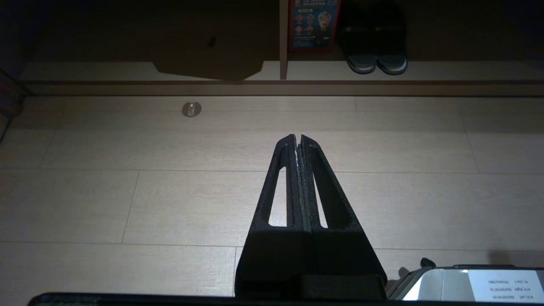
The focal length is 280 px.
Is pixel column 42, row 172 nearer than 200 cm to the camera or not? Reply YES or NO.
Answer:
YES
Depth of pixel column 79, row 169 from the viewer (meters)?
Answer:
0.761 m
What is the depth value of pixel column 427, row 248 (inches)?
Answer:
25.6 in
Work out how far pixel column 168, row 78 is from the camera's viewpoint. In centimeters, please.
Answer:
79.4 cm
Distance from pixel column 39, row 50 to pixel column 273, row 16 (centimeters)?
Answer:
73.4 cm
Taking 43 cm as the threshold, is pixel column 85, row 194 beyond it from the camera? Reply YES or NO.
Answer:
YES
